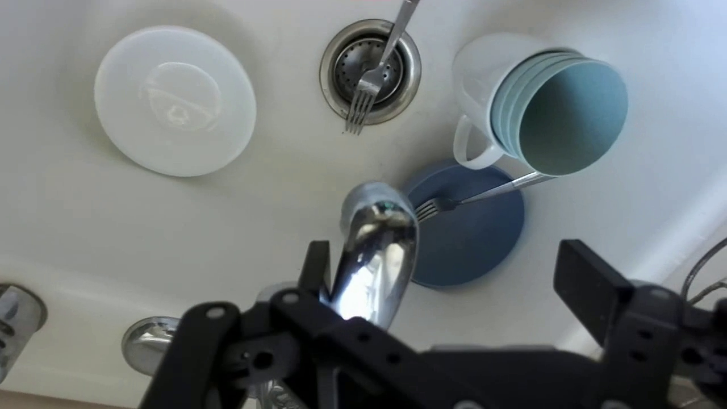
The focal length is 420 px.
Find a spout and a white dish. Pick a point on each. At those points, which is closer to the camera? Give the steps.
Spout: at (354, 291), depth ≈ 14.6 cm
White dish: at (172, 88), depth ≈ 38.6 cm
Depths: 14.6 < 38.6
Closer to the camera: spout
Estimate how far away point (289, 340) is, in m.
0.110
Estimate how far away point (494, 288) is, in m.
0.532
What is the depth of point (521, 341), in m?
0.486
